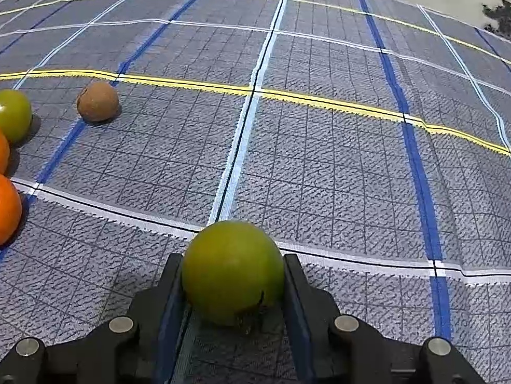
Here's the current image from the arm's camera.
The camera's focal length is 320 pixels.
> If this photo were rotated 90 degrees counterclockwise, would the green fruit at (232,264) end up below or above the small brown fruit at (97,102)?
above
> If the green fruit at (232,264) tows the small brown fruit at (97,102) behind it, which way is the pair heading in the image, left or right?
right
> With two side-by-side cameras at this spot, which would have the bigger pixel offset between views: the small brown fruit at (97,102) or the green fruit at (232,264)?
the green fruit
